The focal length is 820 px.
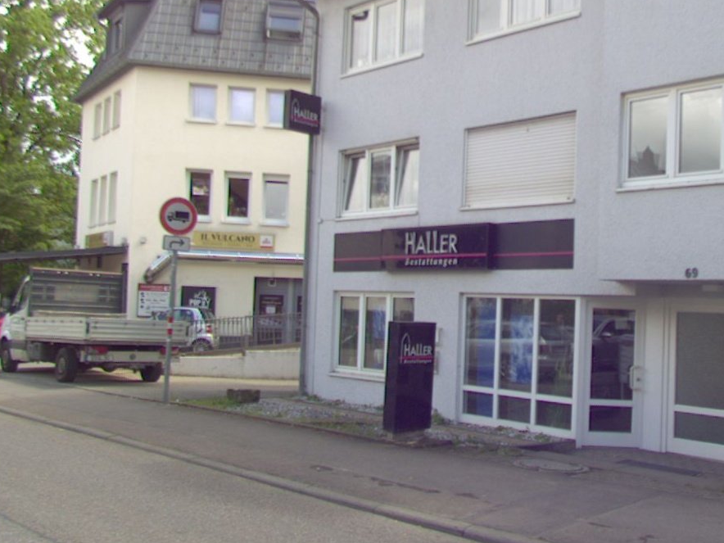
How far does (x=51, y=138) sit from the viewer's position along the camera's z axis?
129 ft

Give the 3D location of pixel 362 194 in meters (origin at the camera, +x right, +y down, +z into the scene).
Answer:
(0.06, -1.40, 15.49)

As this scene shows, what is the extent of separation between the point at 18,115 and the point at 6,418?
29811 mm

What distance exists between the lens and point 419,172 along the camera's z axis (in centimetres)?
1370

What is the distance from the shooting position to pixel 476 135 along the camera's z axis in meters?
12.8

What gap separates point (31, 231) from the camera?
1463 inches

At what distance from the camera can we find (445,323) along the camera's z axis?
42.9 feet

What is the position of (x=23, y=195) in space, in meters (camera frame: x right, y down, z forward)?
(-14.17, -3.16, 37.59)

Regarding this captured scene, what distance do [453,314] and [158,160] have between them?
17787 millimetres

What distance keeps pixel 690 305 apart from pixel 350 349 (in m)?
7.20

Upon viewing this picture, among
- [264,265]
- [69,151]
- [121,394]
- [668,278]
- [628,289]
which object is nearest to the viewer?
[668,278]

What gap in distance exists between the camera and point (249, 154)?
28.3 meters

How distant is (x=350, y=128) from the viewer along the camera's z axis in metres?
15.2

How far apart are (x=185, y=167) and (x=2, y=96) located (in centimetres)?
1933

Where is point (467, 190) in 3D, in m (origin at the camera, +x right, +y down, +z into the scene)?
(1.69, -1.26, 12.90)

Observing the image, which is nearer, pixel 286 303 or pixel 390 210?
pixel 390 210

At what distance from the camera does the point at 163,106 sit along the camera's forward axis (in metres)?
28.3

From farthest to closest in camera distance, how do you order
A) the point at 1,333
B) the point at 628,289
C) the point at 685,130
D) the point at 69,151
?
the point at 69,151 > the point at 1,333 > the point at 685,130 > the point at 628,289

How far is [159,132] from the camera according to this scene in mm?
28287

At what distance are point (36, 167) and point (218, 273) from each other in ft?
45.5

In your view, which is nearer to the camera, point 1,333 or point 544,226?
point 544,226

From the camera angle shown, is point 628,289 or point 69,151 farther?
point 69,151

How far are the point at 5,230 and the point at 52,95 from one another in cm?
945
